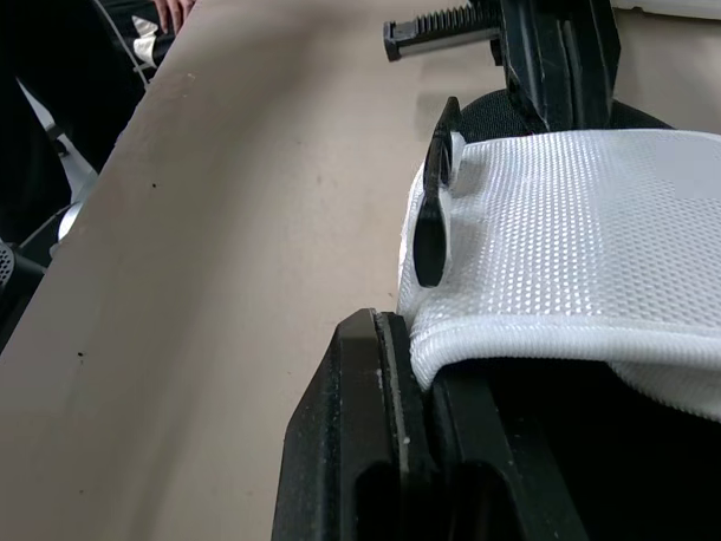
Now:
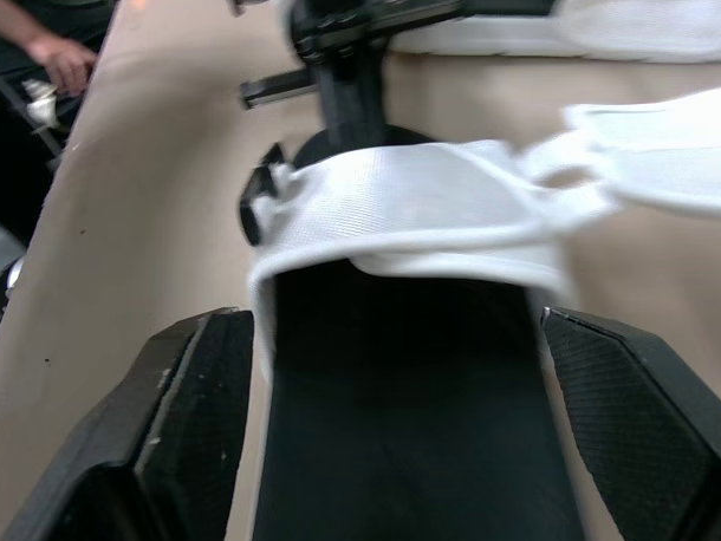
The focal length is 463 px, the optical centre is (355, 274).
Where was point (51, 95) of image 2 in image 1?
[156, 32]
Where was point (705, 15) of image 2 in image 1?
out of view
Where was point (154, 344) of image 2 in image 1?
on the gripper
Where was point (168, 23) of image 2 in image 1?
out of view
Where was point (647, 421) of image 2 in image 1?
on the gripper
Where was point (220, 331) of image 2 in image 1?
on the gripper
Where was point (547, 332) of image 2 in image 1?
on the gripper
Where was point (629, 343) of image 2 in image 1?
on the gripper
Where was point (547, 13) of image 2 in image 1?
out of view
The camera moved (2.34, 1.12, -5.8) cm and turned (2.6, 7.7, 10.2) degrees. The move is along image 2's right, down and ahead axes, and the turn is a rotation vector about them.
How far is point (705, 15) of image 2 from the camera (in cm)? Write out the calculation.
In image 1: out of view, so can't triangulate
Depth ~ 23.7 cm
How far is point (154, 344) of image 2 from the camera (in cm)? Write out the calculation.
In image 1: it moves with the camera, so can't triangulate
Depth ~ 7.3 cm
